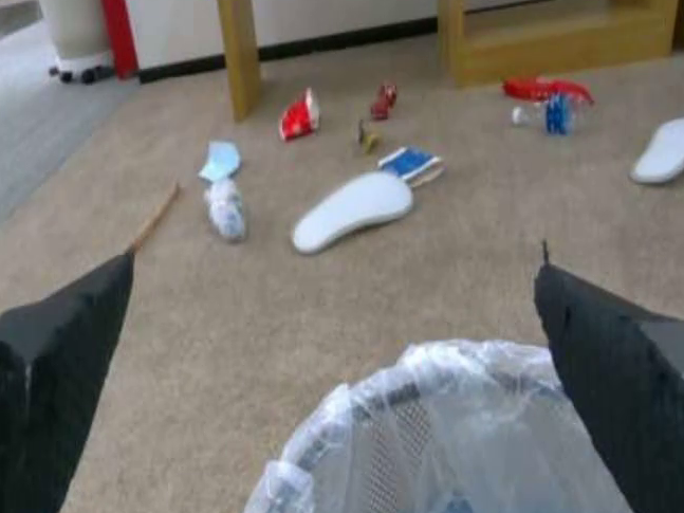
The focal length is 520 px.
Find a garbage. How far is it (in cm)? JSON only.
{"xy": [300, 120], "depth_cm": 137.8}
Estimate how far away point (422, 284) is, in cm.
81.6
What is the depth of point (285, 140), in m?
1.38
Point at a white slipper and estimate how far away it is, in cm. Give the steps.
Location: (377, 197)
Edge pixels: (292, 233), (407, 185)
Span in pixels = √((407 − 292)² + (233 − 185)²) = 125 px
Actual span ≈ 23.6 cm
Distance from the camera = focal length × actual span / span in pixels = 520 × 23.6 / 125 = 98.2 cm
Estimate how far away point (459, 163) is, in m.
1.11
